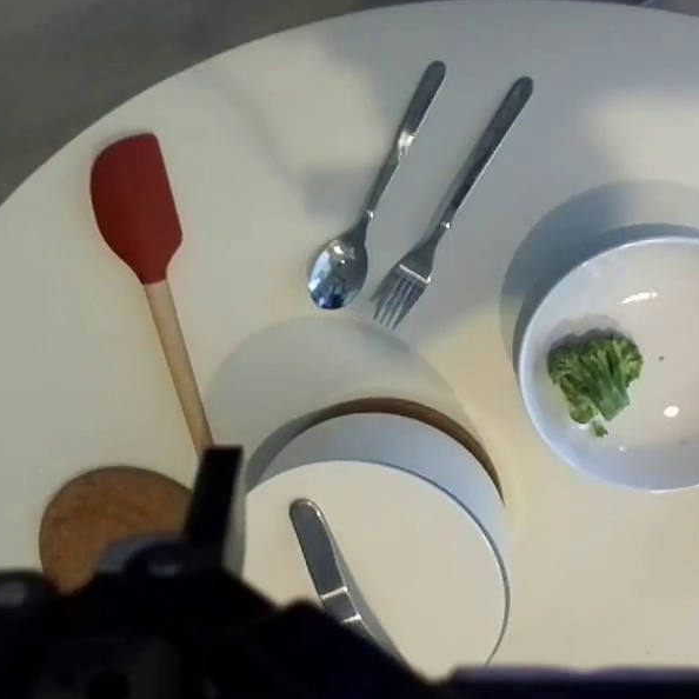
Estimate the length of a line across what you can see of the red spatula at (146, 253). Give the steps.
Real size ≈ 24.6 cm
Edges: (117, 142), (197, 449)
Size in the image = √((197 - 117)² + (449 - 142)²) = 317 px
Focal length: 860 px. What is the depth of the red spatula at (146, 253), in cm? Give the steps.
Depth = focal length · real size / size in the image = 860 · 24.6 / 317 = 66.7 cm
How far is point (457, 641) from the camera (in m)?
0.598
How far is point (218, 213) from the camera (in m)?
0.639
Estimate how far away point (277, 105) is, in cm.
60.4
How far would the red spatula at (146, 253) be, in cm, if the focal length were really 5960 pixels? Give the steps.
Depth = focal length · real size / size in the image = 5960 · 24.6 / 317 = 462.5 cm
